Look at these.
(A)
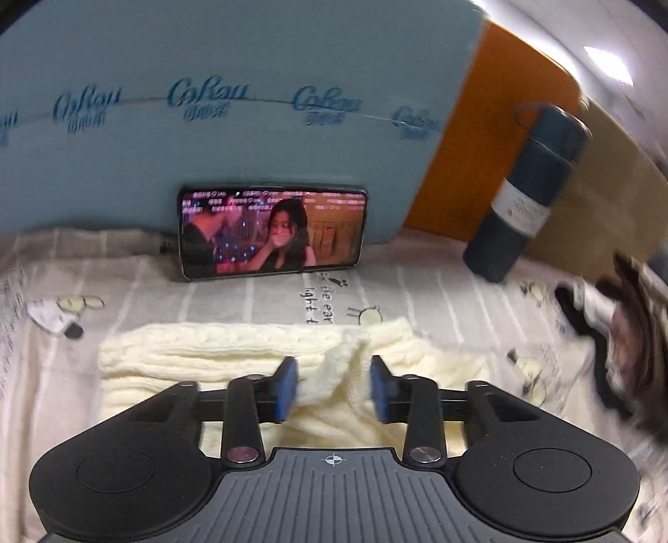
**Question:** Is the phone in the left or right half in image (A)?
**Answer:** left

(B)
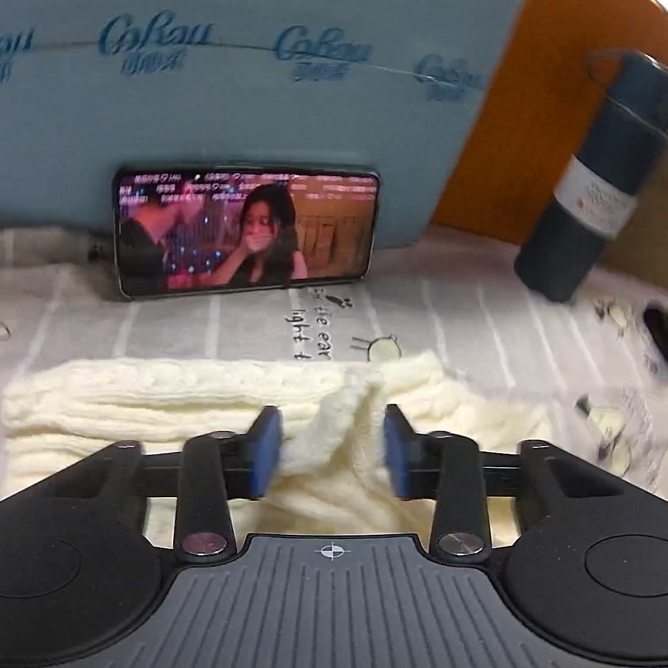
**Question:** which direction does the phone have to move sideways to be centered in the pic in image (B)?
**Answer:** right

